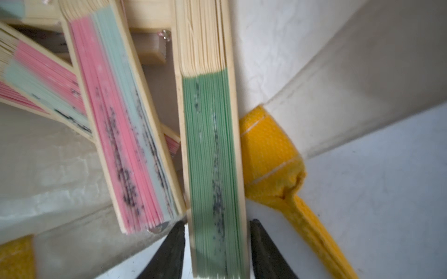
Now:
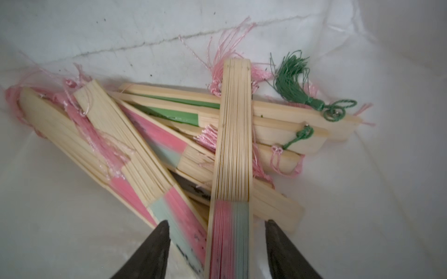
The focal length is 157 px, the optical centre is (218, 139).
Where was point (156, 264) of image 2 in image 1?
on the gripper
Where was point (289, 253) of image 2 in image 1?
on the gripper
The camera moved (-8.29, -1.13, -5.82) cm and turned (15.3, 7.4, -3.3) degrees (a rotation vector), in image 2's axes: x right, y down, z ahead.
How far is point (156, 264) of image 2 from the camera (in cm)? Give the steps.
In image 1: it moves with the camera, so can't triangulate
Depth ≈ 7.6 cm
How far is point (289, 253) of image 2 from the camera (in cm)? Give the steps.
In image 1: it moves with the camera, so can't triangulate
Depth ≈ 6.8 cm
